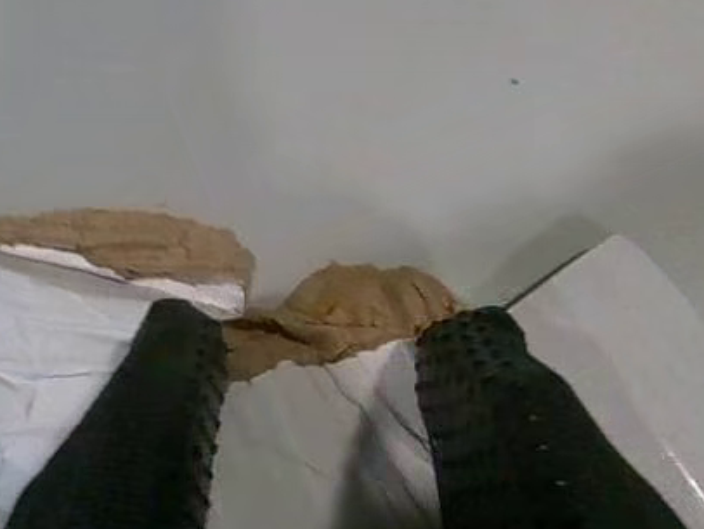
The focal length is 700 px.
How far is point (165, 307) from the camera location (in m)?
0.09

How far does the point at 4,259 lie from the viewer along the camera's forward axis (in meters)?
0.11

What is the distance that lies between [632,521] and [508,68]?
9.8 centimetres

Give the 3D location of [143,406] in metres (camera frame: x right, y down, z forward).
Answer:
(-0.021, 0.014, 0.069)

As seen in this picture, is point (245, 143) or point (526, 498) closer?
point (526, 498)

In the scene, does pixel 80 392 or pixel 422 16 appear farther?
pixel 422 16

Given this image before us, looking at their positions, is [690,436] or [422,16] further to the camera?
[422,16]

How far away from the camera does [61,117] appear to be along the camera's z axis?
12.8cm

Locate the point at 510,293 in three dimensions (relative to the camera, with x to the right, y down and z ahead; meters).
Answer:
(0.025, 0.005, 0.116)

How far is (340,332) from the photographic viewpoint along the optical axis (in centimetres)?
10.9

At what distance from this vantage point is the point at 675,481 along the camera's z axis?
107 mm

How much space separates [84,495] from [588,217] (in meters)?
0.10

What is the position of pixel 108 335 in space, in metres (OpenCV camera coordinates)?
(-0.038, 0.011, 0.104)

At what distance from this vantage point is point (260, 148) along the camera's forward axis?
128mm

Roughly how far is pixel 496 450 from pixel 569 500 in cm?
1.0

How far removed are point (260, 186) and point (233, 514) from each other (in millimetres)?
57

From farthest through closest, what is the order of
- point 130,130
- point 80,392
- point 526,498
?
point 130,130, point 80,392, point 526,498

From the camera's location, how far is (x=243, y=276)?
0.12 meters

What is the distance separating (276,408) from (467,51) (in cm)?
8.1

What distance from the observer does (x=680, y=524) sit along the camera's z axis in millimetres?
65

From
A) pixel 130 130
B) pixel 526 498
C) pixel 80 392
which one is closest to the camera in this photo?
pixel 526 498

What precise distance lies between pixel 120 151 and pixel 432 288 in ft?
0.20

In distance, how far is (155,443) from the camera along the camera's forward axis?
6.6 cm
